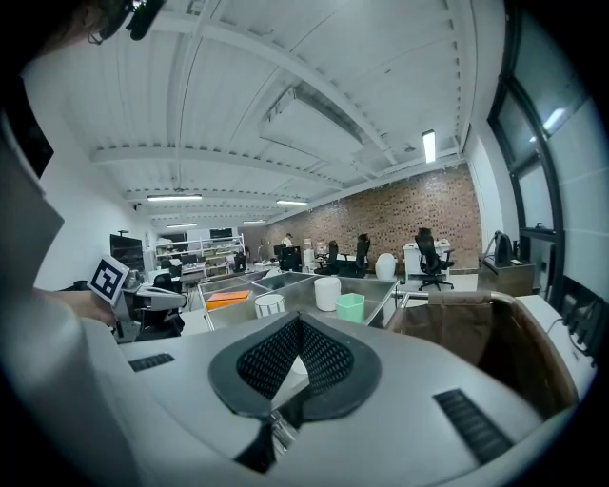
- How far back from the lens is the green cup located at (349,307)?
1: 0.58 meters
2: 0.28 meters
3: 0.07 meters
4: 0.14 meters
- 2: 0.28 meters
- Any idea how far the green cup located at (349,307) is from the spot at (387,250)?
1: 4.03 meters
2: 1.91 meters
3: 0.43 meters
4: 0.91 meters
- 1: 4.03 meters
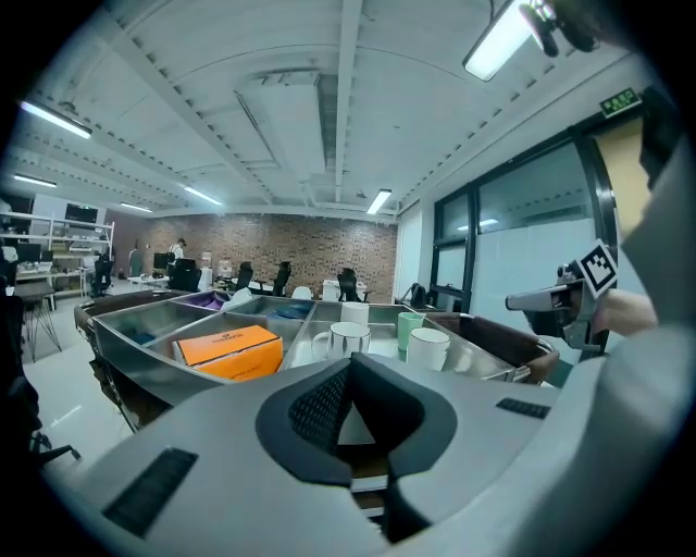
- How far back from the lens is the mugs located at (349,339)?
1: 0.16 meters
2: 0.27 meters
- 2: 0.27 meters
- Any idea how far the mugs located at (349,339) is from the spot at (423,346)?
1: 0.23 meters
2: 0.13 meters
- 2: 0.13 meters
